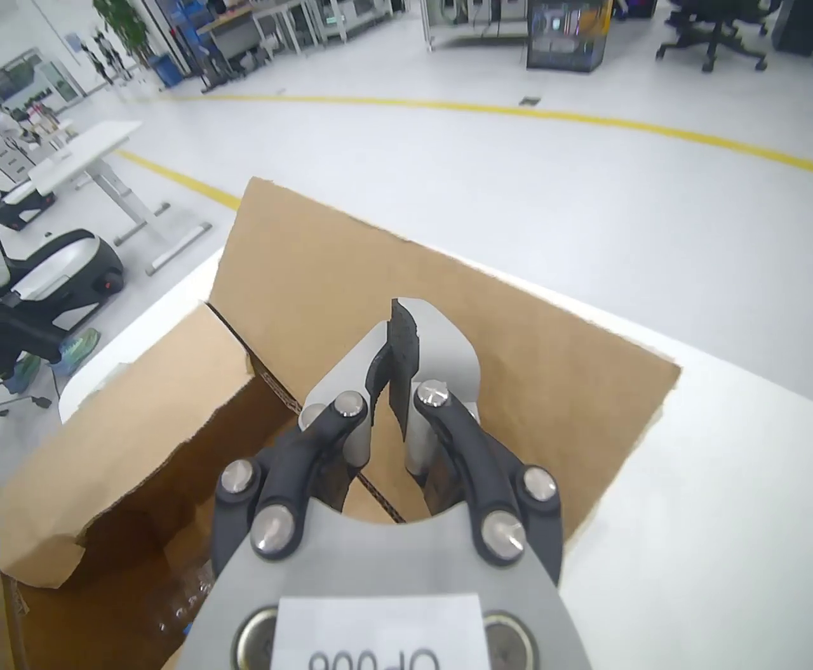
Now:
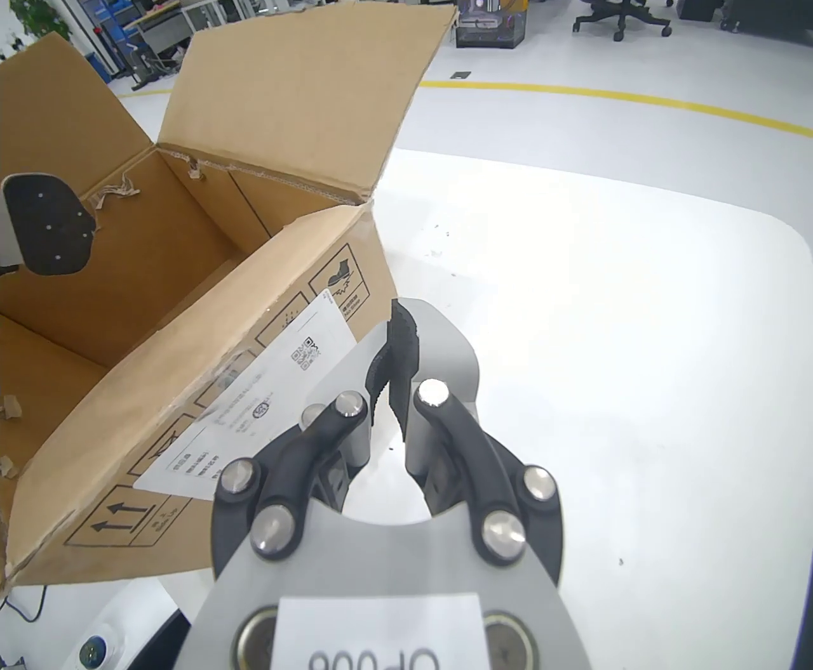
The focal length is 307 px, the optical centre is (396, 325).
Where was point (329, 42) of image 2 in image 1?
hidden
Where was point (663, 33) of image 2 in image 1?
[757, 67]
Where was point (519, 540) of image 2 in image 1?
on the gripper
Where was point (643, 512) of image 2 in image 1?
out of view
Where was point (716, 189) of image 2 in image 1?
[812, 266]
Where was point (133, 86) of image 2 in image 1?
[202, 89]
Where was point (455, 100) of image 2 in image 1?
[520, 130]
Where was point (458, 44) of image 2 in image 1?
[529, 65]
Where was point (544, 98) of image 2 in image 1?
[620, 134]
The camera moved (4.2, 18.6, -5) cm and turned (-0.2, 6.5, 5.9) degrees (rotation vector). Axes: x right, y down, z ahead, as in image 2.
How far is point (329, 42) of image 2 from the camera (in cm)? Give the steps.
Same point in image 1: hidden, so can't triangulate
Depth by eye: about 18.8 cm
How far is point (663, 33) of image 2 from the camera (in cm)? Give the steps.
Same point in image 1: (757, 67)
Lens distortion: too large to triangulate
Depth by eye: about 182.7 cm
